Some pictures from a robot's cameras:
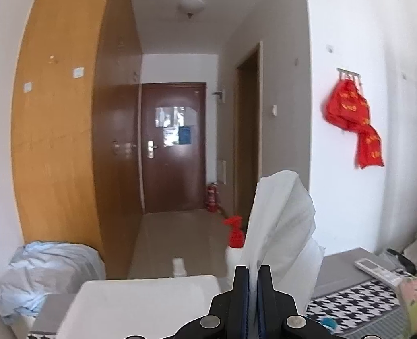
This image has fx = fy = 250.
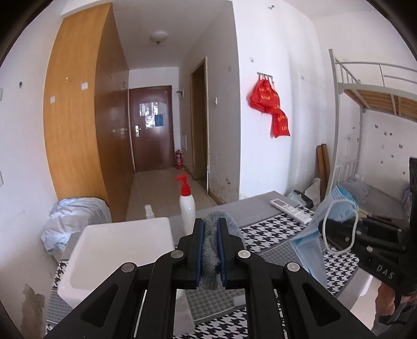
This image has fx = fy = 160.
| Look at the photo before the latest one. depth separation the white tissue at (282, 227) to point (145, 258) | 2.2 metres. |
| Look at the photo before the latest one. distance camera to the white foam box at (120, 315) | 0.2 metres. |
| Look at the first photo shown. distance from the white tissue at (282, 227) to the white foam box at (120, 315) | 0.2 metres. |
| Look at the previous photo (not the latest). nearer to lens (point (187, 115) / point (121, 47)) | Point (121, 47). |
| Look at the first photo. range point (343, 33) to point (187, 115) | 2.8 metres. |
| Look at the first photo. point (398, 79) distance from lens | 1.5 metres. |
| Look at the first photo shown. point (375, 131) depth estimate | 1.4 metres. |
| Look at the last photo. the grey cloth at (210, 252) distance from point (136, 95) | 4.0 metres. |
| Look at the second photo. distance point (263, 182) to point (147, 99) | 3.2 metres. |
